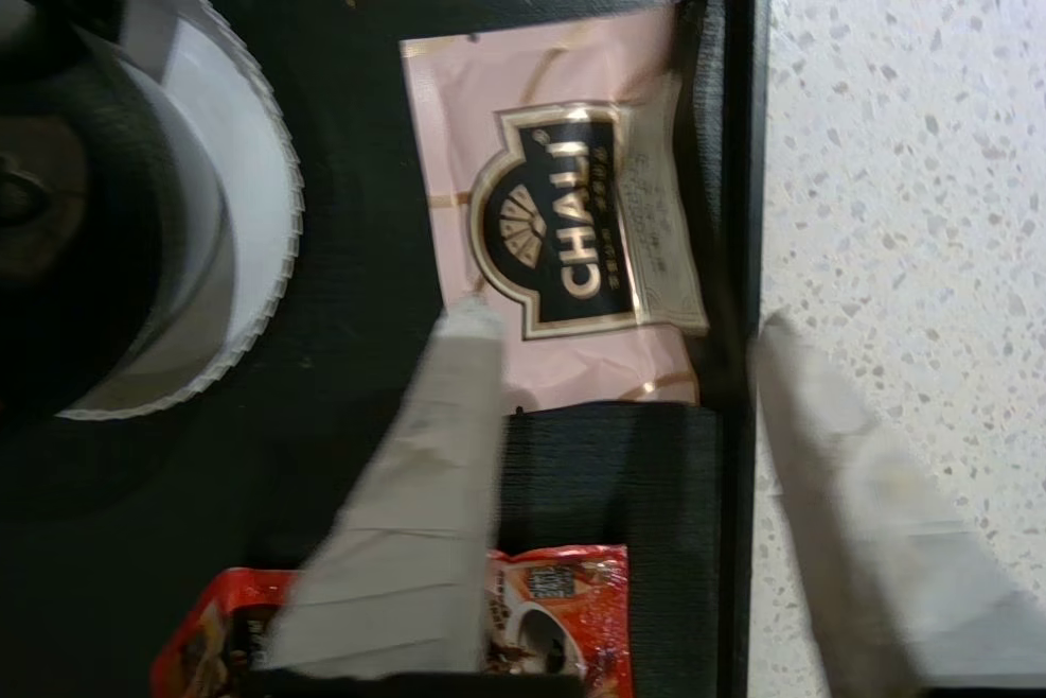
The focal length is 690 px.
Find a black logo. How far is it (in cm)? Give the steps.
Position in the image: (548, 242)
Opposite edges: (539, 107), (559, 336)
Apparent size = √((559 - 539)² + (336 - 107)²) = 230 px
Actual size ≈ 5.3 cm
Depth = focal length × actual size / apparent size = 690 × 5.3 / 230 = 15.9 cm
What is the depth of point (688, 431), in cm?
17.5
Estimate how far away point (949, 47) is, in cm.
16.0
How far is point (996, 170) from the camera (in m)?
0.165
